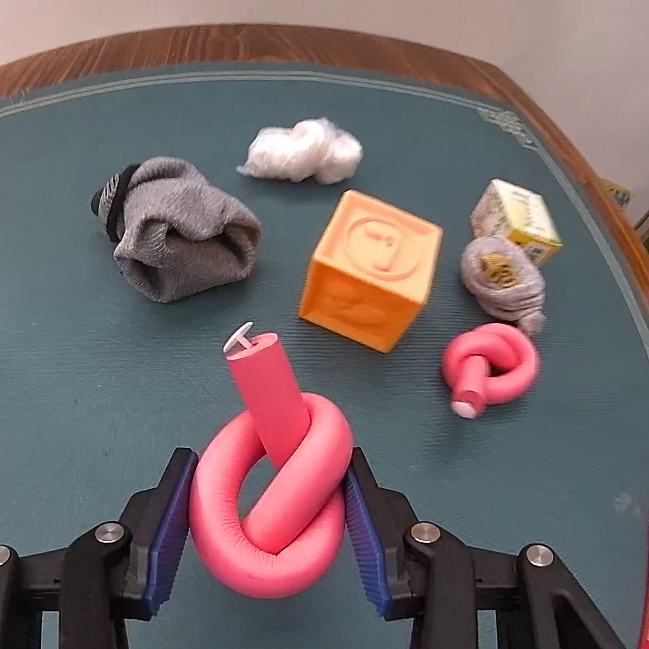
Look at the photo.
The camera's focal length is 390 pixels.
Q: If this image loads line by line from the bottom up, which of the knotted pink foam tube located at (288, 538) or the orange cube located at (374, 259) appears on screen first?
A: the knotted pink foam tube
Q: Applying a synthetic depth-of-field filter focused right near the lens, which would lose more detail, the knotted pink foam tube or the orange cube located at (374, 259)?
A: the orange cube
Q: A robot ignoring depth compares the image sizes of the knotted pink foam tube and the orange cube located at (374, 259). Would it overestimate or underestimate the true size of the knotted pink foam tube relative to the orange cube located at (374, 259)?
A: overestimate
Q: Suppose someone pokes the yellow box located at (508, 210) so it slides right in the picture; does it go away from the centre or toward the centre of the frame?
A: away from the centre
